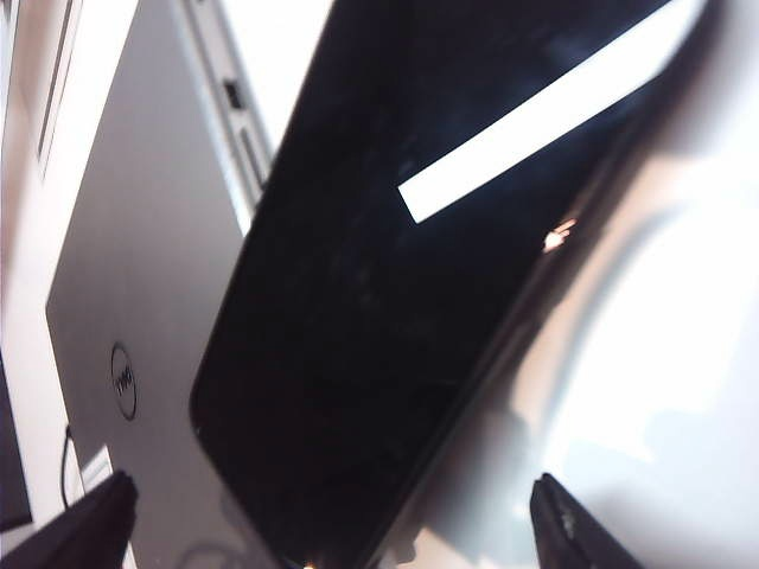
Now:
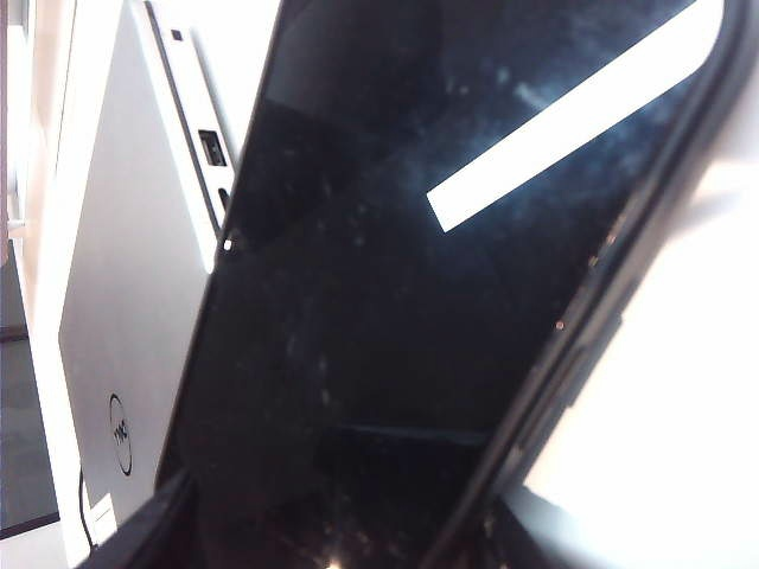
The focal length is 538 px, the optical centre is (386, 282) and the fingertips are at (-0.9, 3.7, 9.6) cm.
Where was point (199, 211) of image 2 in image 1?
[227, 154]
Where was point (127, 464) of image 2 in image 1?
[131, 408]
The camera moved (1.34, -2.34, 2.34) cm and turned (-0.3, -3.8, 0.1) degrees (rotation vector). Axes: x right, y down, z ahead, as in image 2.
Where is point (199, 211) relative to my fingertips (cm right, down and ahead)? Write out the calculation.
Same point in image 1: (227, 154)
Lens distortion: small
With the camera's turn undone = (227, 154) rotated by (0.3, 3.8, -0.1) degrees = (265, 153)
Shift in x = 265 - 199 = 66 px
Pixels from centre = 265 - 386 = -121 px
Depth = (focal length * move right - pixels from centre * move ahead) / shift = (538 * 1.34 - (-121) * 2.34) / 66 = (720.92 - (-283.14)) / 66 = 1004.06 / 66 = 15.2 cm
Right of the camera = (x - centre x) * depth / focal length = (199 - 386) * 15.2 / 538 = -5.3 cm
Down from the camera = (y - centre y) * depth / focal length = (211 - 282) * 15.2 / 538 = -2.0 cm
From the fingertips = (right, down, depth) - fingertips = (-5.3, -2.0, 15.2) - (-0.9, 3.7, 9.6) = (-4.4, -5.7, 5.6) cm
Between the fingers? no
